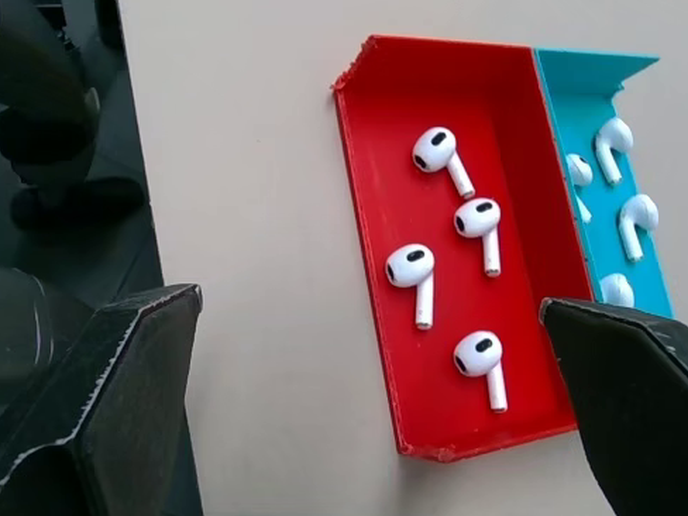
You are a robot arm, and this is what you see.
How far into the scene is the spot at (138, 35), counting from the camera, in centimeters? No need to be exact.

21 cm.

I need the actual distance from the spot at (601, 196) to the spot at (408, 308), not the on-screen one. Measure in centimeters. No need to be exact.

12 cm.

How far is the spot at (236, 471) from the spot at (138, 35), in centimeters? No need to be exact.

16 cm.

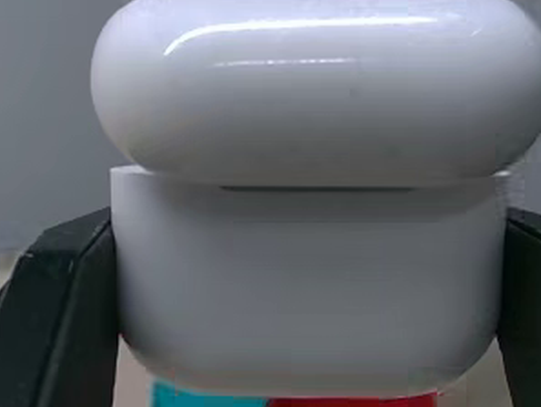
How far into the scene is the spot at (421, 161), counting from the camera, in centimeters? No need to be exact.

8 cm.

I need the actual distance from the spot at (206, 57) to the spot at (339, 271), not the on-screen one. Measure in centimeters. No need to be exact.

3 cm.

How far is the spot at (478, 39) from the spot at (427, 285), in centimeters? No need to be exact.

3 cm.

